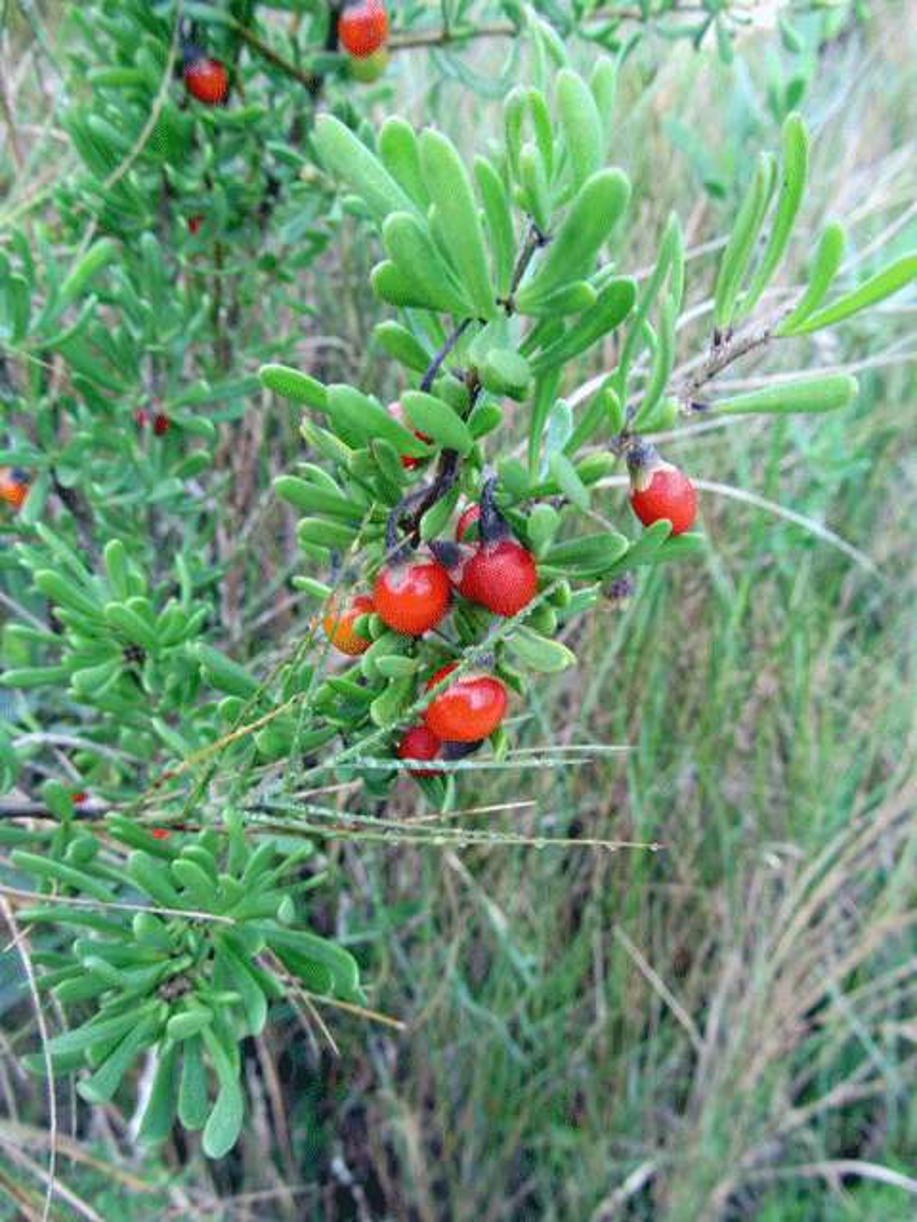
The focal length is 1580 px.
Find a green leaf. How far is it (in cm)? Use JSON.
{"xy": [782, 210], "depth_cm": 18.1}
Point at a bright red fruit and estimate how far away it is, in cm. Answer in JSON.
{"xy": [465, 707], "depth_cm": 18.7}
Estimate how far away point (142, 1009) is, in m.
0.213
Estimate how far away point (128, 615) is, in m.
0.236
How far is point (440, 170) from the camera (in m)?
0.160
